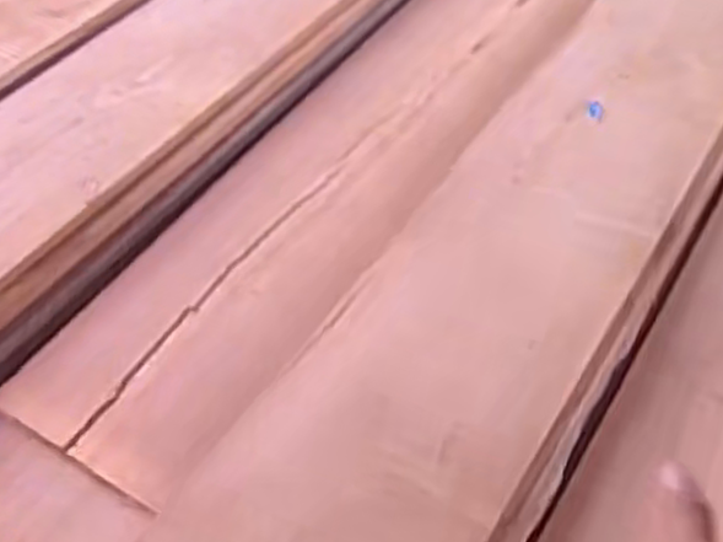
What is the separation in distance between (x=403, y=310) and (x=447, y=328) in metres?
0.038

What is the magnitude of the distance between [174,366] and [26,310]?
140 millimetres

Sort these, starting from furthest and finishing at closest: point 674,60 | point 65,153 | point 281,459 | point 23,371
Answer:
point 674,60, point 65,153, point 23,371, point 281,459

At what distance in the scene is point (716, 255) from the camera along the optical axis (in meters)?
0.858

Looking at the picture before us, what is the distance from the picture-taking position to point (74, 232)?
0.761 meters

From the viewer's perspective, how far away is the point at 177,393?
71.0cm

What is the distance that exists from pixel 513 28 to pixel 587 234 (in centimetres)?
33.1

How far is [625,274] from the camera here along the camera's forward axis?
0.782 metres

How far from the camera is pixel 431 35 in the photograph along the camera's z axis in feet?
3.322

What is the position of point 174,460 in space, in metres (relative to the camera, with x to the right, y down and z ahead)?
(-0.143, 0.142, 0.678)

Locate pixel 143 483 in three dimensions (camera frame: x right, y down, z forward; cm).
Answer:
(-16.5, 15.7, 66.6)

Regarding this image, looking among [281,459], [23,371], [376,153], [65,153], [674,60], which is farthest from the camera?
[674,60]

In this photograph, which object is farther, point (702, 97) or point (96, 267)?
point (702, 97)

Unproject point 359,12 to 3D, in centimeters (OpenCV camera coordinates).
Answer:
(-0.3, -30.2, 100.4)

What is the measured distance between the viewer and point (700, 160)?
0.877m

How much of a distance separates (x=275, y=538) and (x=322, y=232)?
1.011 ft

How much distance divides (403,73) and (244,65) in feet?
0.613

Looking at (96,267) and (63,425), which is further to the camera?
(96,267)

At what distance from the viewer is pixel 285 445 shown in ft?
2.104

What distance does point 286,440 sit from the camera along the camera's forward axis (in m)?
0.644

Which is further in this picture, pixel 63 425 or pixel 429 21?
pixel 429 21

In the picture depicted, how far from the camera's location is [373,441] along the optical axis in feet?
2.139

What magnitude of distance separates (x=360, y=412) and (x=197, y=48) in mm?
439
